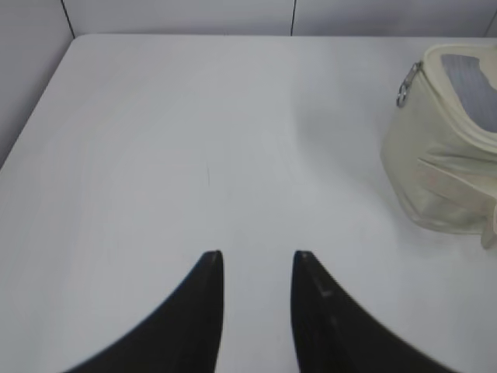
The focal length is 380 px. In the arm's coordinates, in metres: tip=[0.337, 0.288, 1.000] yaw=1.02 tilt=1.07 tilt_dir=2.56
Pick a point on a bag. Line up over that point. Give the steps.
Bag: at (439, 151)
Where the gripper would land: below the image
Gap right in the image ≈ 0.185 m
Gap up in the image ≈ 0.199 m
Image right, in the arm's axes = (cos(yaw), sin(yaw)) = (cos(1.02), sin(1.02)) = (0.523, 0.852)
Image up, in the arm's axes = (-sin(yaw), cos(yaw)) = (-0.852, 0.523)
Move = gap right * image right + gap up * image up = 0.185 * (0.523, 0.852) + 0.199 * (-0.852, 0.523) = (-0.073, 0.262) m
Target = tip + move = (0.337, 0.288) + (-0.073, 0.262) = (0.264, 0.550) m
Distance to move = sqrt((-0.073)^2 + 0.262^2) = 0.272 m
Lined up already (within 0.02 m)? 0.272 >= 0.02, so no
